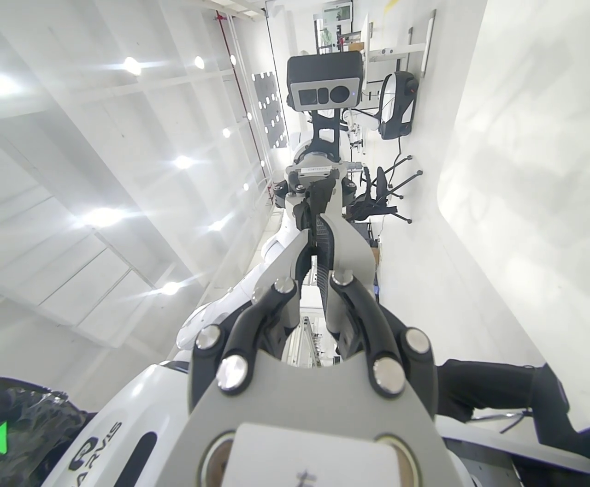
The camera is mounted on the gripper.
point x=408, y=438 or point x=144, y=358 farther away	Point x=144, y=358.
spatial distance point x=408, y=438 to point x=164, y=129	5.79 metres.
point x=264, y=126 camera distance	6.91 metres.
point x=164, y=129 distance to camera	4.38 metres.
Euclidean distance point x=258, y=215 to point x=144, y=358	4.40 metres.
